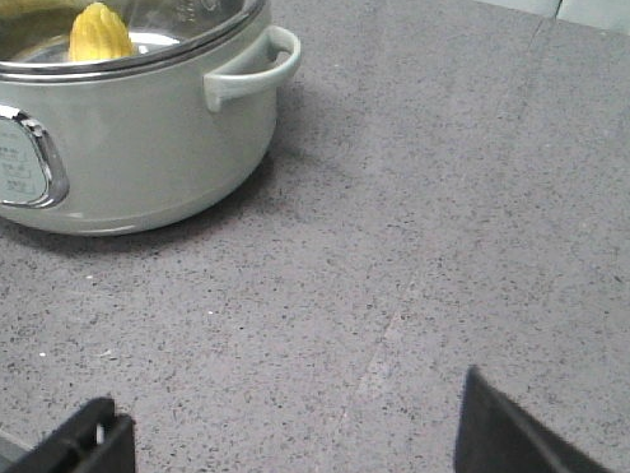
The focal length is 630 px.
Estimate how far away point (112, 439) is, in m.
0.103
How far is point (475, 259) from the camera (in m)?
0.435
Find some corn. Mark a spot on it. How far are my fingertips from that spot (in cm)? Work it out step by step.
Where the fingertips would meet: at (296, 437), depth ≈ 11.7 cm
Corn: at (98, 37), depth ≈ 45.4 cm
Ahead = object depth − fingertip depth = 45.4 − 11.7 = 33.7 cm
Right of the fingertips ≈ -13.3 cm
Down from the fingertips ≈ -19.6 cm
Distance = √(ahead² + right² + down²) = √(33.7² + (-13.3)² + (-19.6)²) = 41.2 cm
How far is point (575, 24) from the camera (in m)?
0.661
